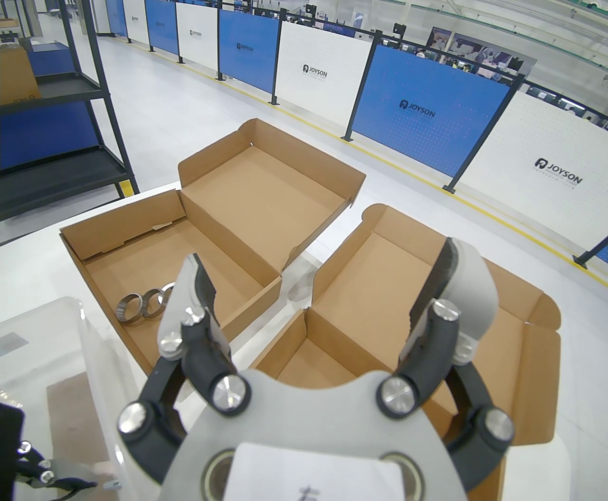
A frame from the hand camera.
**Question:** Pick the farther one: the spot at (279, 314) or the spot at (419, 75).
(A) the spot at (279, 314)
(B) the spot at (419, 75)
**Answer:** (B)

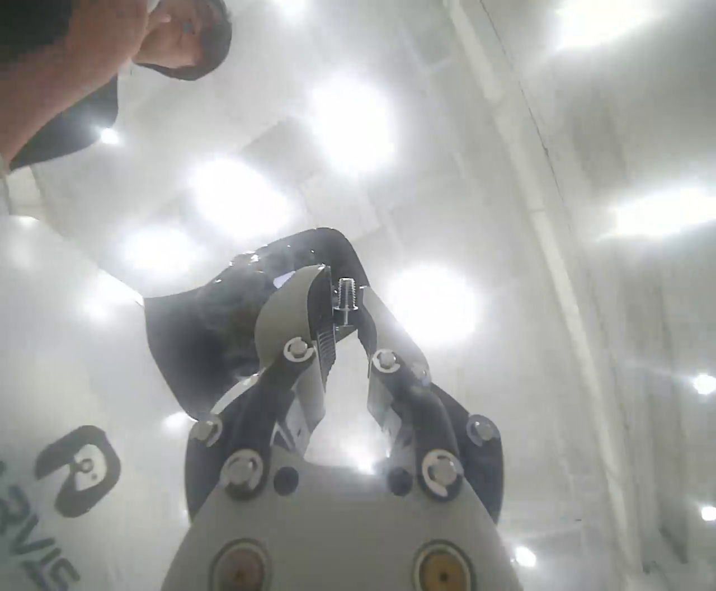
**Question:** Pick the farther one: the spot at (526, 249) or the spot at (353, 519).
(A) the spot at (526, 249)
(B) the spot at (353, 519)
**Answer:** (A)

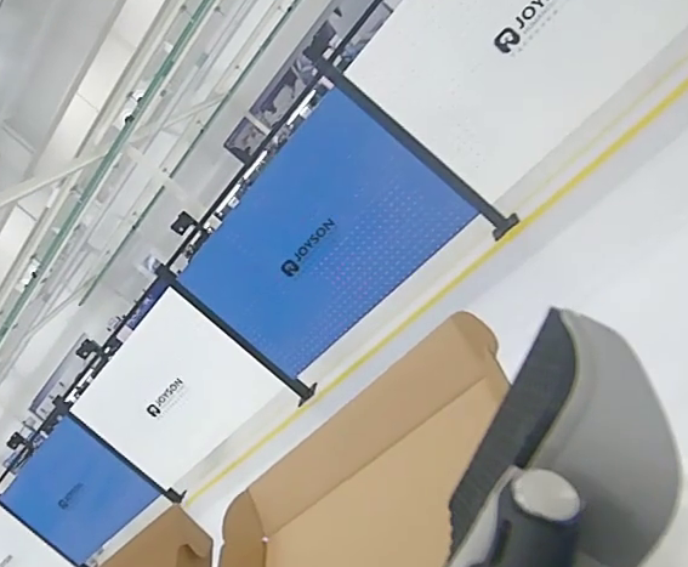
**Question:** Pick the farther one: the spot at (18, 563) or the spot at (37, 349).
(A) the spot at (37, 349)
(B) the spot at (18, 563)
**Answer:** (A)

